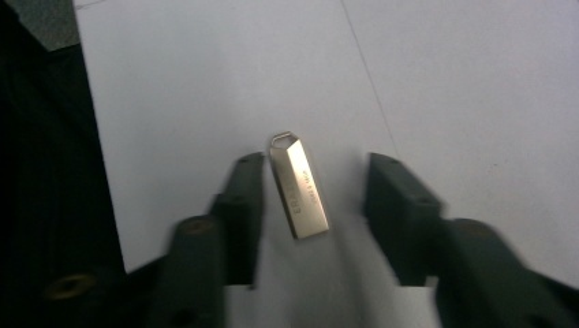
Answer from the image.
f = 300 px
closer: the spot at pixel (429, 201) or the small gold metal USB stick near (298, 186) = spot at pixel (429, 201)
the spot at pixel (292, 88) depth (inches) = 4.6
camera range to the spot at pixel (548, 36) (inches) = 4.7
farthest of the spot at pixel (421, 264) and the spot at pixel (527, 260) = spot at pixel (527, 260)
